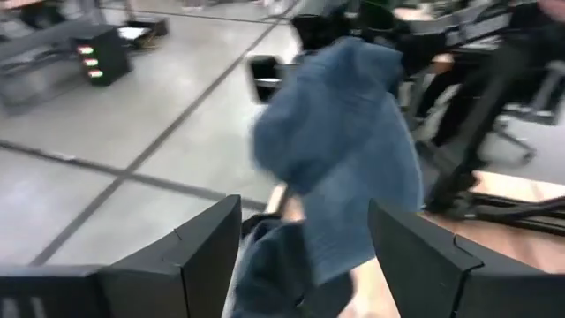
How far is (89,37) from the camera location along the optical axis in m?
2.703

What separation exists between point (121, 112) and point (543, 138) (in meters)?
3.680

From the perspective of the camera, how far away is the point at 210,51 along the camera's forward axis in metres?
3.729

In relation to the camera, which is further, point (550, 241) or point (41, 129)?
point (41, 129)

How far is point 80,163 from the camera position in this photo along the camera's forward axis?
206.7cm

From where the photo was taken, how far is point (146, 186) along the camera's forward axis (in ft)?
6.246

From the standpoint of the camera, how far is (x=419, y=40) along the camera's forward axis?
0.357 metres

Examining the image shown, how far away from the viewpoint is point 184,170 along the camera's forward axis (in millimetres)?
2020

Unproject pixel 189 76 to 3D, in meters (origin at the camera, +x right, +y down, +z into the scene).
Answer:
(-1.063, -0.951, 3.179)

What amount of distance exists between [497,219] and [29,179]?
2.591 meters

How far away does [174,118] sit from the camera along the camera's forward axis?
99.27 inches

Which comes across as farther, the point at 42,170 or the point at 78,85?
the point at 78,85

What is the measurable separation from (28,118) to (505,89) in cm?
332.4

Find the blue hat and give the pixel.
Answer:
[340,168]

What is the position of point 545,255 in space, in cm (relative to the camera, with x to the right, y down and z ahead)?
(55.6, 20.1, 60.4)

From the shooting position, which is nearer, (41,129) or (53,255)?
(53,255)

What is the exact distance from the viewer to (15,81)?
2.562 metres

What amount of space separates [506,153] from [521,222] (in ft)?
6.542
